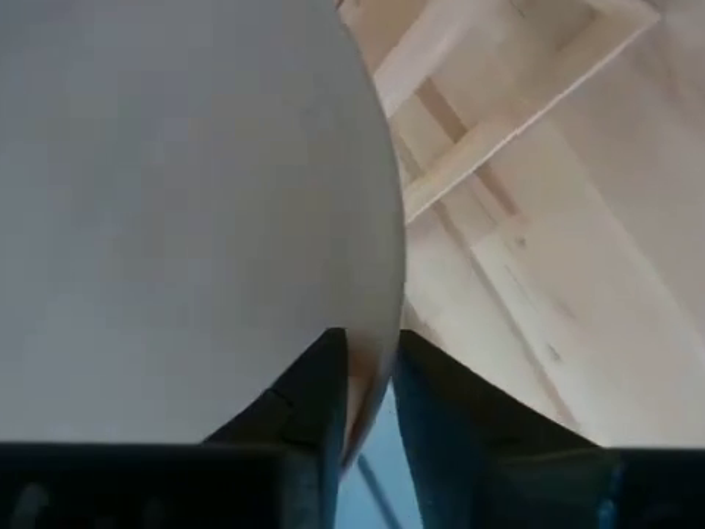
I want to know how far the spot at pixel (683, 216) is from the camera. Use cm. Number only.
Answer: 24.3
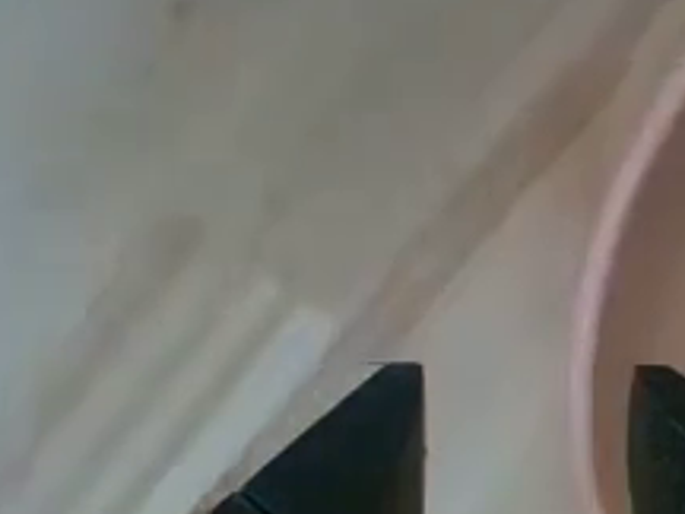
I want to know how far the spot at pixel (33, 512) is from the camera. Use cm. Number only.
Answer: 19.6
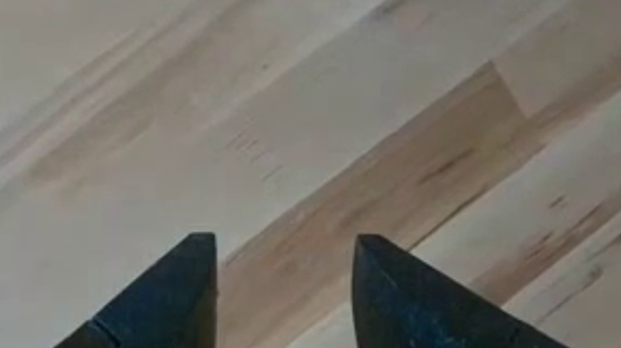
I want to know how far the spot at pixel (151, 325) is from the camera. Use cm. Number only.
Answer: 7.2
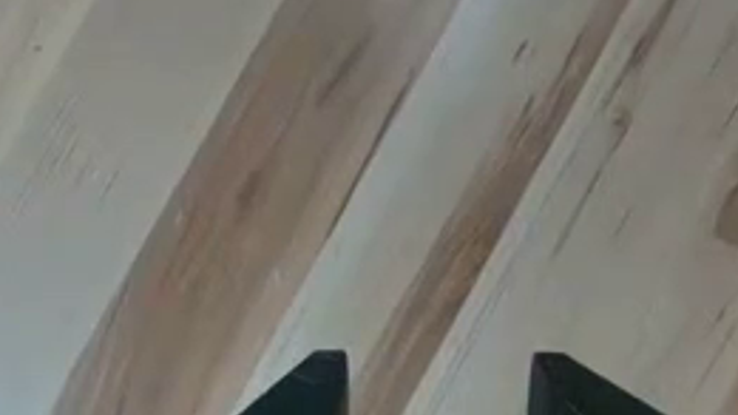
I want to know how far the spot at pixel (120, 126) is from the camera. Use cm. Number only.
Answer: 25.3
